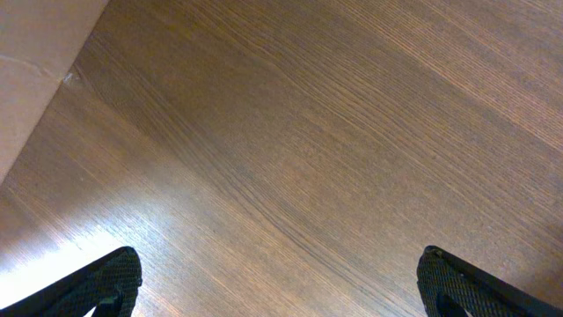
Which has more distance from the camera: the surface at (355, 16) or the surface at (113, 194)?
Options: the surface at (355, 16) | the surface at (113, 194)
the surface at (113, 194)
The surface at (52, 19) — depth?
Options: 0.08 metres | 0.18 metres | 0.37 metres | 0.04 metres
0.37 metres
Which is the closer of the two, the surface at (261, 275) or the surface at (37, 119)?
Options: the surface at (37, 119) | the surface at (261, 275)
the surface at (261, 275)
Between the surface at (37, 119) and the surface at (295, 95), what's the distance?
Options: 0.27 metres | 0.40 metres
0.40 metres
So how far away from us is the surface at (295, 95) in this picture?
Options: 0.60 metres | 0.22 metres | 1.00 metres | 0.37 metres
0.37 metres
For this image, is the surface at (529, 87) less than 0.13 metres away from the camera?
Options: Yes | No
No
what's the real distance the surface at (355, 16) to the surface at (52, 19)
Options: 0.40 metres | 0.73 metres
0.40 metres
